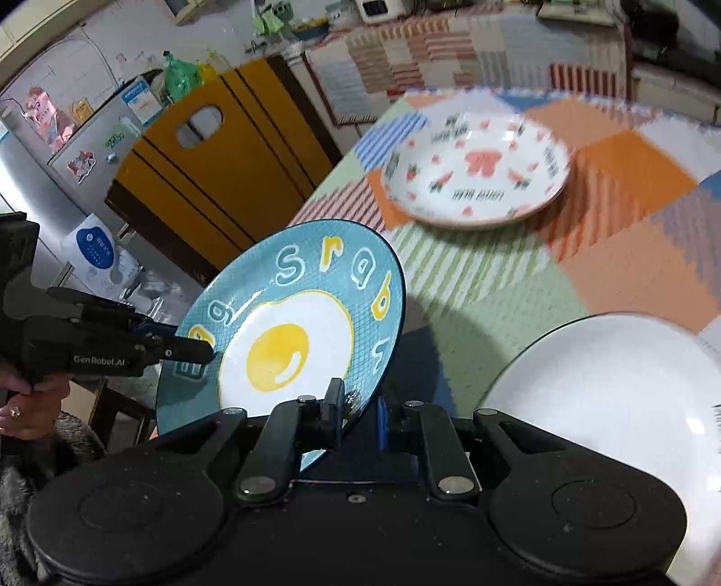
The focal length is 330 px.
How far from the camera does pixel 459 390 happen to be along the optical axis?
0.225m

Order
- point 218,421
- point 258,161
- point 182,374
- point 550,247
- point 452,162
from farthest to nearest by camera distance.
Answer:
point 258,161 > point 452,162 > point 550,247 > point 182,374 > point 218,421

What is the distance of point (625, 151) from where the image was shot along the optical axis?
26.6 centimetres

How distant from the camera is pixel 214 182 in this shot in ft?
1.680

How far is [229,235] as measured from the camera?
55.3cm

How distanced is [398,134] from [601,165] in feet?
0.937

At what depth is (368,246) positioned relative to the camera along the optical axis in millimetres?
193

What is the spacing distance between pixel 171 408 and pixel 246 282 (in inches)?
4.26

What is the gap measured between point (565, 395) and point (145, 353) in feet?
0.845

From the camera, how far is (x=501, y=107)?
39.2cm

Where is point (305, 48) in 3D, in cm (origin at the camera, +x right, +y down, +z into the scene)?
(-24.5, -129.3, 124.5)

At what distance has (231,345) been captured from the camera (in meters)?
0.233

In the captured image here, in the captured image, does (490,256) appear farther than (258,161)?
No

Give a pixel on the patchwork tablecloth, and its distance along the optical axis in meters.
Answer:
[631, 244], 0.218 meters

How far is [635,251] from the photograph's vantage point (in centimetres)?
21.3

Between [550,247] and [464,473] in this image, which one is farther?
[550,247]

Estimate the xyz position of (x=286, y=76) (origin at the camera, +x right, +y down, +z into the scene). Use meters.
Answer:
(-0.130, -0.444, 0.505)

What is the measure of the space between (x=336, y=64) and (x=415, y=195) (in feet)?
4.347

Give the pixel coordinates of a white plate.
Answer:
[604,397]
